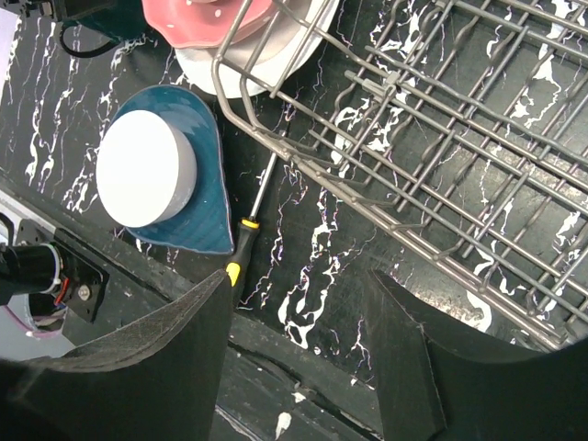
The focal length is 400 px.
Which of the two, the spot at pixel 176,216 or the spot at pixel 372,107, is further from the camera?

Probably the spot at pixel 176,216.

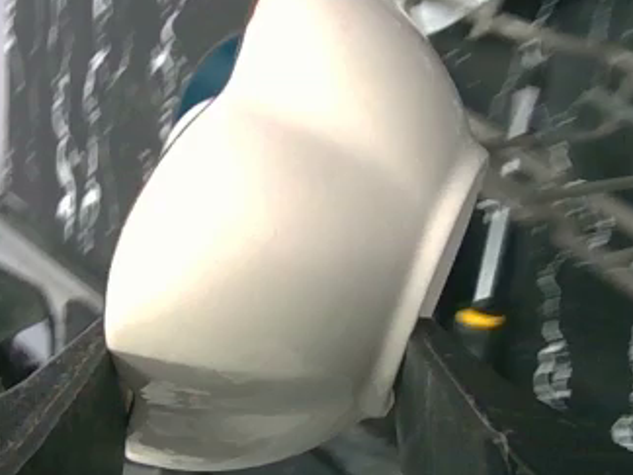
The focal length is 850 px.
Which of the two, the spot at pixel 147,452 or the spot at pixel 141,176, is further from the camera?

Probably the spot at pixel 141,176.

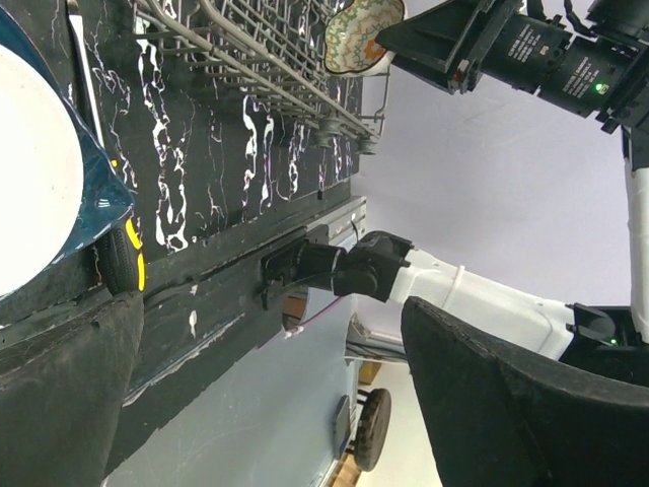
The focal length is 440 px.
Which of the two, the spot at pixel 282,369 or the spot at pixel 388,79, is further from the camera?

Probably the spot at pixel 388,79.

